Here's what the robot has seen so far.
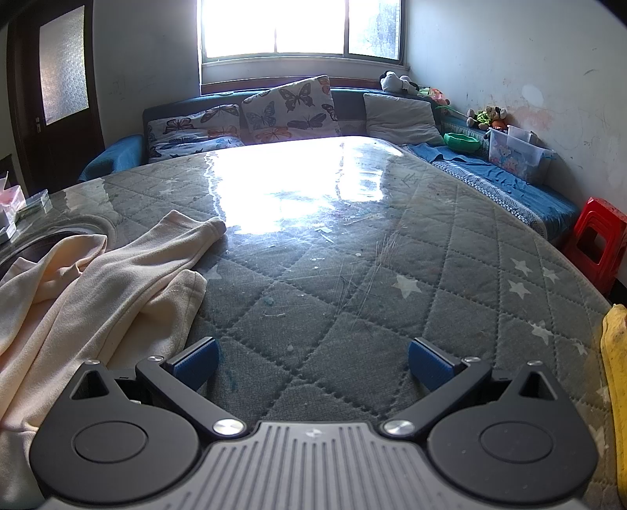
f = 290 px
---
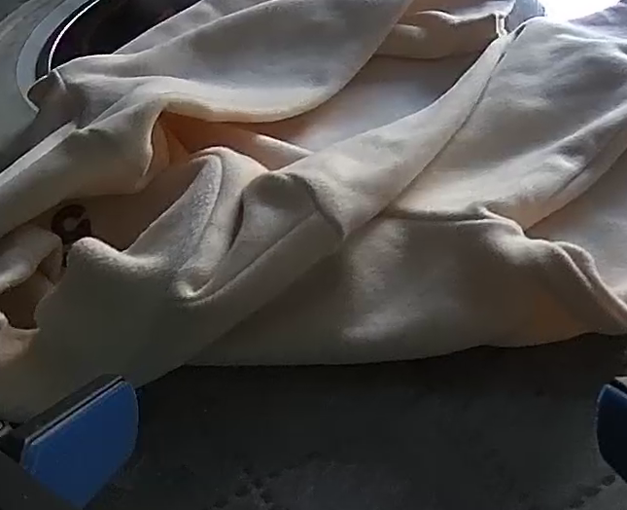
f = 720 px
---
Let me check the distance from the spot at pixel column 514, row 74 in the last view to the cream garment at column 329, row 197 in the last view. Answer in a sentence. A straight line from the spot at pixel column 514, row 74 in the last view to the cream garment at column 329, row 197 in the last view would be 0.4ft long.
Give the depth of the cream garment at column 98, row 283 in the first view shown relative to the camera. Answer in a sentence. In camera coordinates, the cream garment at column 98, row 283 in the first view shown has a depth of 0.5ft.
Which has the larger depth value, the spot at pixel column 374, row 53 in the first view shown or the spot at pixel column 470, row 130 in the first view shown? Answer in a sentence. Of the spot at pixel column 374, row 53 in the first view shown and the spot at pixel column 470, row 130 in the first view shown, the more remote from the camera is the spot at pixel column 374, row 53 in the first view shown.
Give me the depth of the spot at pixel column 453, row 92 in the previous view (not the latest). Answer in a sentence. Seen from the camera, the spot at pixel column 453, row 92 in the previous view (not the latest) lies at a depth of 6.5ft.
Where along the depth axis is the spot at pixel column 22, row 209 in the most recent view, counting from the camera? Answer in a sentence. The range from the camera to the spot at pixel column 22, row 209 in the most recent view is 0.7ft.
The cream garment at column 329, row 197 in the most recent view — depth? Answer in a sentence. The cream garment at column 329, row 197 in the most recent view appears at a camera distance of 0.6ft.
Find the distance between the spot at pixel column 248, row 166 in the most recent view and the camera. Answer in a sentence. The z-distance from the camera to the spot at pixel column 248, row 166 in the most recent view is 0.7ft.
